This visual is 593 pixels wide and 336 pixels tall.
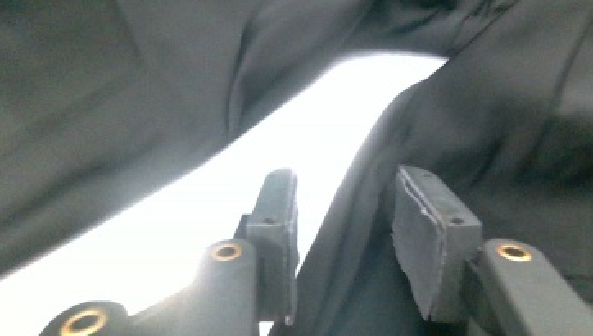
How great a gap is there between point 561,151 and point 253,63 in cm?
10.6

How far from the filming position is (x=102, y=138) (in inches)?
5.63

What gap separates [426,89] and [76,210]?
135mm

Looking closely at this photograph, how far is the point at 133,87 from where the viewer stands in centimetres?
15.4

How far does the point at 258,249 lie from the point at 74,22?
165 mm

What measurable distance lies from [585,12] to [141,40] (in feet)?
0.608

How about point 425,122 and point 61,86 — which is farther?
point 61,86

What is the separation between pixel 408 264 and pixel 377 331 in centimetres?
1.9

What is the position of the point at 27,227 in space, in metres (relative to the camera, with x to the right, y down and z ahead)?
(-0.096, 0.021, 0.132)

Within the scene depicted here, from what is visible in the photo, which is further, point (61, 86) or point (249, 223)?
point (61, 86)

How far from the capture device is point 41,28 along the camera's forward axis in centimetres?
17.2

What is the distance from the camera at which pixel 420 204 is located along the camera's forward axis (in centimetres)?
8.0

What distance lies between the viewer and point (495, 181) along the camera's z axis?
10.3 cm

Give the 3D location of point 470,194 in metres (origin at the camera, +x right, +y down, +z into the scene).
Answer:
(0.052, 0.008, 0.103)

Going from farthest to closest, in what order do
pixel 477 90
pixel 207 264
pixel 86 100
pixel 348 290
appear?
pixel 86 100
pixel 477 90
pixel 348 290
pixel 207 264

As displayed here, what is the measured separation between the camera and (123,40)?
16.6 cm

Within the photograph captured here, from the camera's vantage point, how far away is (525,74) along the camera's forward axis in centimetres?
11.7

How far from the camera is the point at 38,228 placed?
0.431 feet

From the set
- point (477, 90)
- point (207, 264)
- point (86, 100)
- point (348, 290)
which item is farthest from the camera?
point (86, 100)

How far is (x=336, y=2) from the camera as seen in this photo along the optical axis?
0.146 m

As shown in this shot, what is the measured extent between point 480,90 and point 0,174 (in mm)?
177

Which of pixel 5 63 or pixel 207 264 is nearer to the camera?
pixel 207 264

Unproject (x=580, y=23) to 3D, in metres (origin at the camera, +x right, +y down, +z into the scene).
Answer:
(0.108, -0.055, 0.130)
